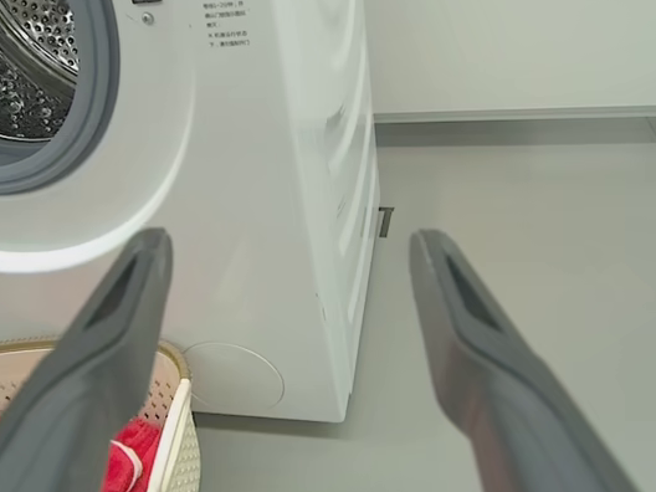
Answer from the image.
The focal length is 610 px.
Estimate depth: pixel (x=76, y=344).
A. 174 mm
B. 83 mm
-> B.
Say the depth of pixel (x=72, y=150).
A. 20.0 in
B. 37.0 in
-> A.
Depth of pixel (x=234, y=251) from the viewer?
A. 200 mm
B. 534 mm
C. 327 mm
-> B.
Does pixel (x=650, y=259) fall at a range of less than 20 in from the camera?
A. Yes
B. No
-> B.
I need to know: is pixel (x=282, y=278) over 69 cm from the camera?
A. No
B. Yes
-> A.
